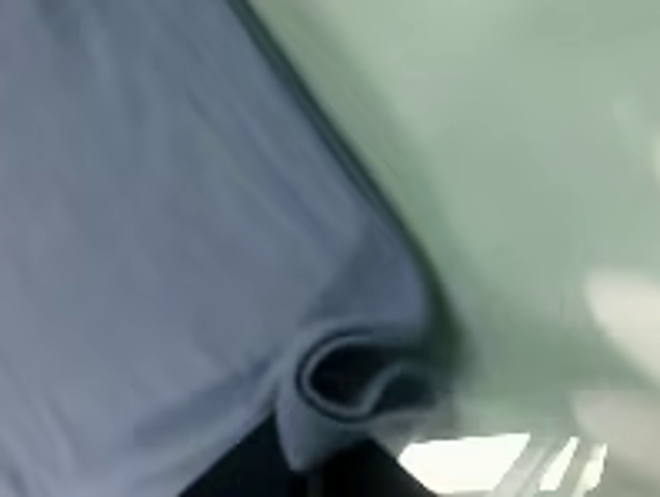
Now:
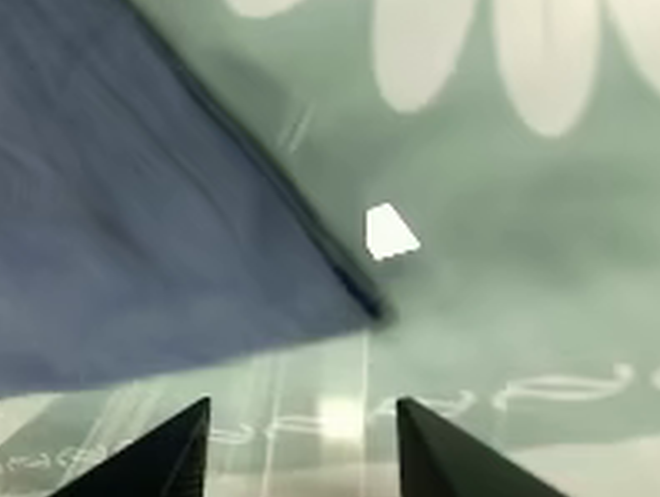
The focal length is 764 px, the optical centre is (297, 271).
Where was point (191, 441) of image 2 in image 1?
on the gripper
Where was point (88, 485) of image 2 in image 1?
on the gripper
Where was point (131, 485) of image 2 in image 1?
on the gripper
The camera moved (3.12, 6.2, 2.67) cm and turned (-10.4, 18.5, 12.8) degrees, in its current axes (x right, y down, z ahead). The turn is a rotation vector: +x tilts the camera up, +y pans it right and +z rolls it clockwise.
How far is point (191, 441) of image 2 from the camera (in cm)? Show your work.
In image 1: it moves with the camera, so can't triangulate
Estimated depth ~ 16.8 cm
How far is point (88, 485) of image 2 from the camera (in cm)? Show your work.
In image 1: it moves with the camera, so can't triangulate
Estimated depth ~ 14.0 cm
